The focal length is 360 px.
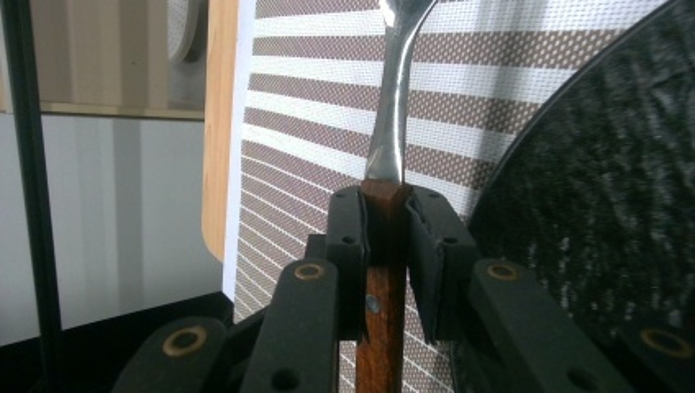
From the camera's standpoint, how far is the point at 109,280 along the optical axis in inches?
45.17

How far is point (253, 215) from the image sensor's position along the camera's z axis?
255 millimetres

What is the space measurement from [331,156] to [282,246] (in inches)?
2.98

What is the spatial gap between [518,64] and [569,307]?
0.078m

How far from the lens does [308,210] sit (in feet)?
0.684

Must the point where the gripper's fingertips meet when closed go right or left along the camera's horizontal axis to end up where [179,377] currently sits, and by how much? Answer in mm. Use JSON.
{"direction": "left", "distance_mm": 34}

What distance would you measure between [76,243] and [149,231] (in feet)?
0.665

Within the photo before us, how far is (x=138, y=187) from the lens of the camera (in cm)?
115.0

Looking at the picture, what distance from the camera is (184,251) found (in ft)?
4.213

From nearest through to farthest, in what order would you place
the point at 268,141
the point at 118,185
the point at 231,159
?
the point at 268,141 < the point at 231,159 < the point at 118,185

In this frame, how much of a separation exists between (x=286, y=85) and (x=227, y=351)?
18.1 cm

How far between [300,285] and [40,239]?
0.984 m

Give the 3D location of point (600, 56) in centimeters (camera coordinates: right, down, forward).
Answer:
(6.2, -3.4, 8.5)

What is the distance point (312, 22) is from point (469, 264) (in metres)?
0.167

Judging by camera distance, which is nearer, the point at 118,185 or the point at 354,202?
the point at 354,202

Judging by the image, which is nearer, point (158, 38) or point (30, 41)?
point (30, 41)

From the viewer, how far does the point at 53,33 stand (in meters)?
0.962

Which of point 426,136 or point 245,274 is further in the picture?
point 245,274

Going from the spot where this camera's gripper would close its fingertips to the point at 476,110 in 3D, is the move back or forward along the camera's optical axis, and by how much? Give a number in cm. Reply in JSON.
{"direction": "forward", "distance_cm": 1.9}

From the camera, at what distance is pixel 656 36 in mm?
79

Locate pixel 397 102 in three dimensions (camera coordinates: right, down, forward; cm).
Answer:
(1.4, -2.5, 9.6)

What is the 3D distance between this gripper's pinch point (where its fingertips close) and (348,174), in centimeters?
7.3

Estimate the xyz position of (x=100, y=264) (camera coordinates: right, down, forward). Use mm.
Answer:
(-785, 220, 1124)

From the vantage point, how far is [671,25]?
77 millimetres

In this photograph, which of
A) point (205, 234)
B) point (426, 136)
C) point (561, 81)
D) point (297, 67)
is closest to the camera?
point (561, 81)

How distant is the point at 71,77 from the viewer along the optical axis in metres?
1.004

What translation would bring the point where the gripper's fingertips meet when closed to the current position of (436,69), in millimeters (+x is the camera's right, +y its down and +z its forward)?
(25, -57, 29)
